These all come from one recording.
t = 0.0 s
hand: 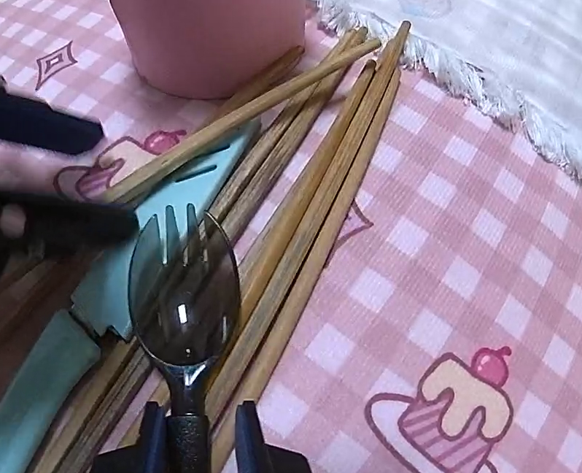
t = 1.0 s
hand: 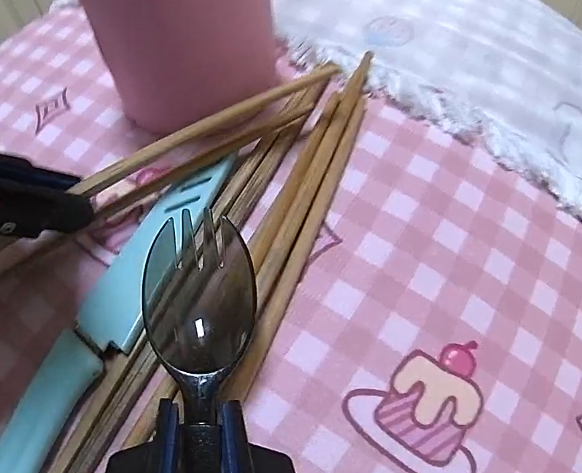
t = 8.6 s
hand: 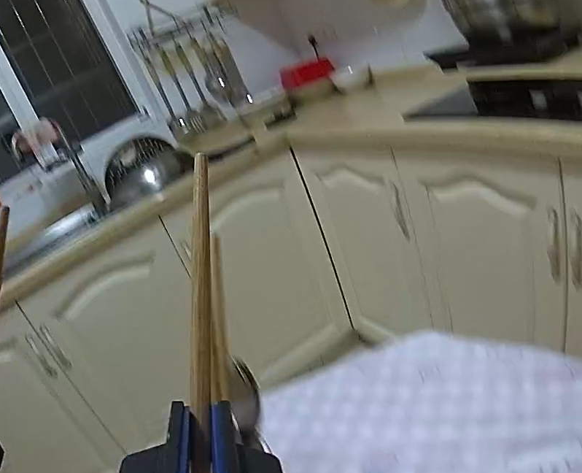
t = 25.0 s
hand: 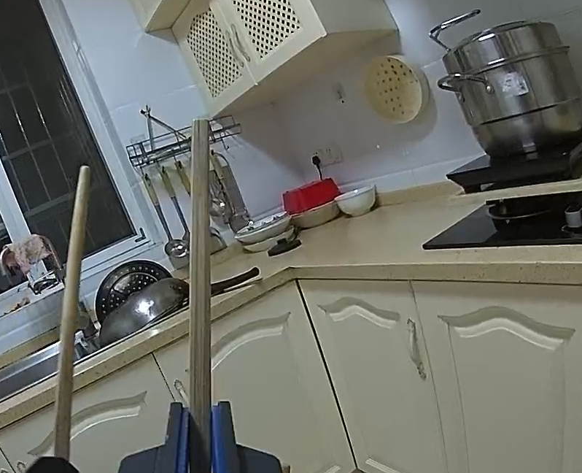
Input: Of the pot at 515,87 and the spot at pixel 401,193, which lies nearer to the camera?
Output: the pot at 515,87
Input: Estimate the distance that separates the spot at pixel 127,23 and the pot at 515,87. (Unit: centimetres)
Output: 149.3 cm
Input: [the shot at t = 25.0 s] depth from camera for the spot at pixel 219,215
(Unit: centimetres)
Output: 173.0 cm
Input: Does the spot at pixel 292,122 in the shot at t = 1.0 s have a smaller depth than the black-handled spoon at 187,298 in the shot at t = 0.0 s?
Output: no
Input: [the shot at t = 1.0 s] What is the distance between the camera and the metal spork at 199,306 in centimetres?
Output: 12.4 cm
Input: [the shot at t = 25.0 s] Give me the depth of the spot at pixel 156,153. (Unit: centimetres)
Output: 162.6 cm
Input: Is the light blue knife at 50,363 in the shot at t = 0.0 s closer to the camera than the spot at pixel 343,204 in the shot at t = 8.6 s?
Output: yes
